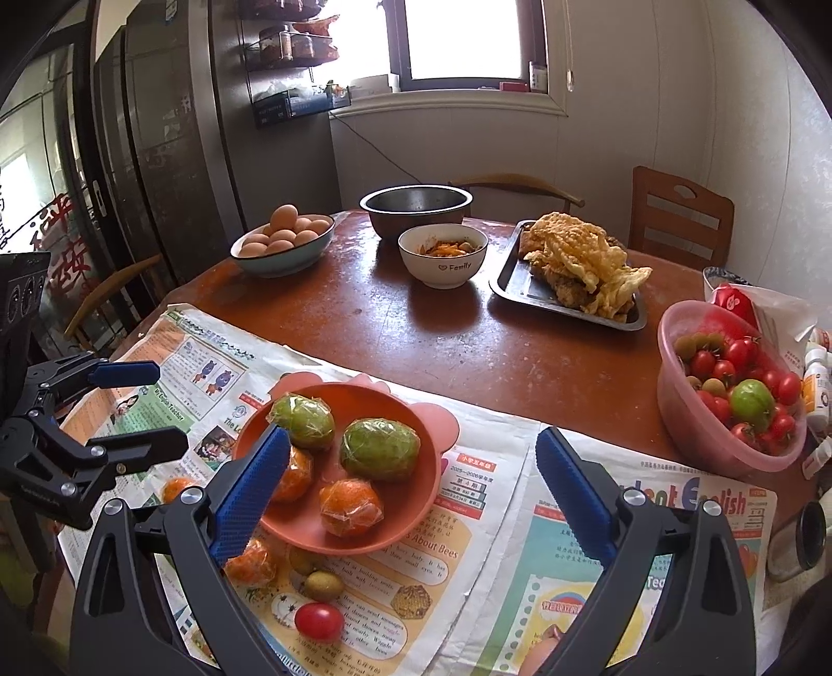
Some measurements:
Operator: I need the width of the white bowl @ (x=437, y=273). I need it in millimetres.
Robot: 101 mm
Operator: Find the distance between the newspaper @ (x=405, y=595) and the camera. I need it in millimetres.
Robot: 153 mm
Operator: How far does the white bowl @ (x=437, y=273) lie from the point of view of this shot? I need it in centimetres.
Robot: 37.1 cm
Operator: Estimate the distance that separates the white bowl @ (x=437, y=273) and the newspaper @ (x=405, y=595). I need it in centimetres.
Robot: 32.6 cm
